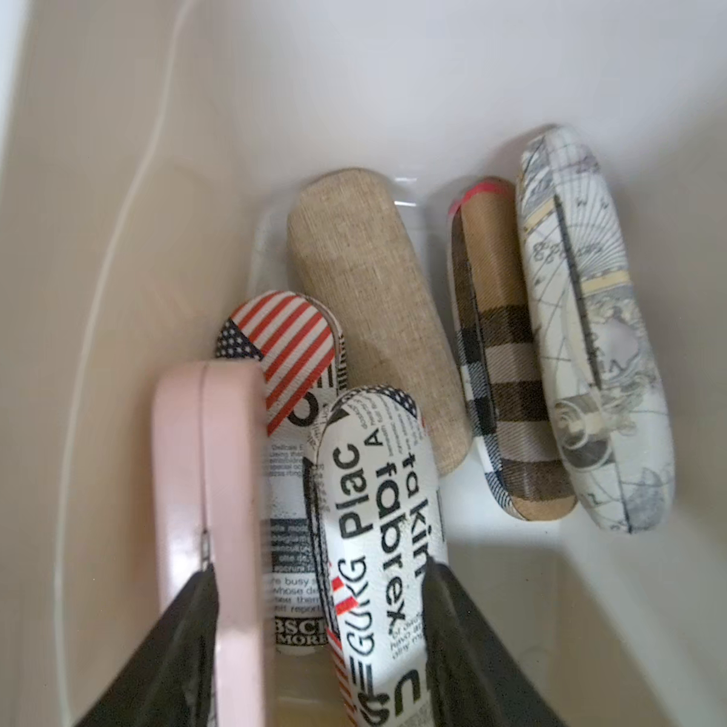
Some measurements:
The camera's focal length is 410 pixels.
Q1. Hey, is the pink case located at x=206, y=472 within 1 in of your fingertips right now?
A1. Nope

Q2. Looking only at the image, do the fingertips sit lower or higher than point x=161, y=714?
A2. Higher

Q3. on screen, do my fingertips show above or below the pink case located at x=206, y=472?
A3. Below

